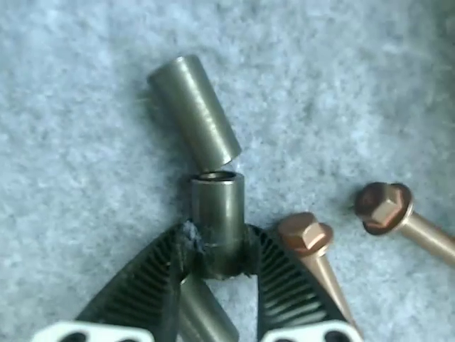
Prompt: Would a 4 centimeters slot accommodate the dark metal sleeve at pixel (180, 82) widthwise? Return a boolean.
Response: True

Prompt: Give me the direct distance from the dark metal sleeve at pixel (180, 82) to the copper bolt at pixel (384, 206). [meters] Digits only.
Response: 0.075

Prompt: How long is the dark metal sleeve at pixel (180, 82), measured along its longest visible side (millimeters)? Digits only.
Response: 34

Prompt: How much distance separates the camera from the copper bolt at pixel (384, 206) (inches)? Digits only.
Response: 4.1

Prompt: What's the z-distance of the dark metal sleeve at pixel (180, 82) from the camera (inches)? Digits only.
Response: 3.7

